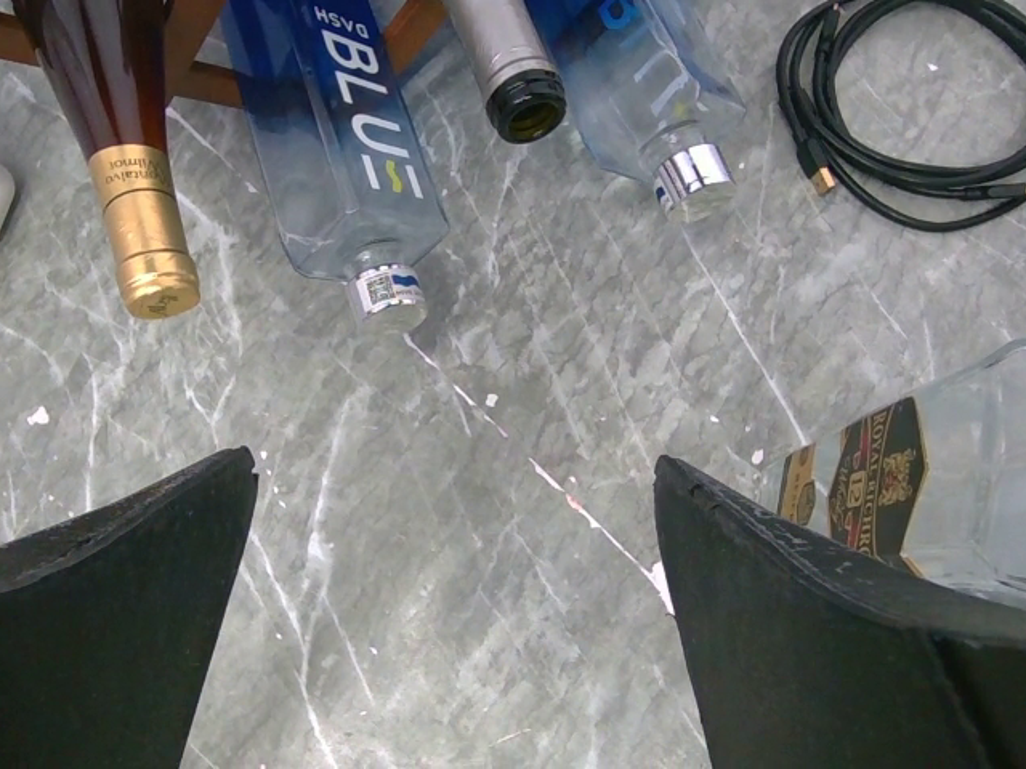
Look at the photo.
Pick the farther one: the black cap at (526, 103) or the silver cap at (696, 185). silver cap
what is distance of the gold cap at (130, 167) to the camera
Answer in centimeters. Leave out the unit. 26.5
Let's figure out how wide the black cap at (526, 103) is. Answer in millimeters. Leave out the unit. 28
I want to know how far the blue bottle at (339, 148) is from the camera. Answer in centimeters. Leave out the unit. 30.4
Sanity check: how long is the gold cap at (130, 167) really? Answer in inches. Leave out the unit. 2.7
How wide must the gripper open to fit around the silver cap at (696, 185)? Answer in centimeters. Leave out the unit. 3.2
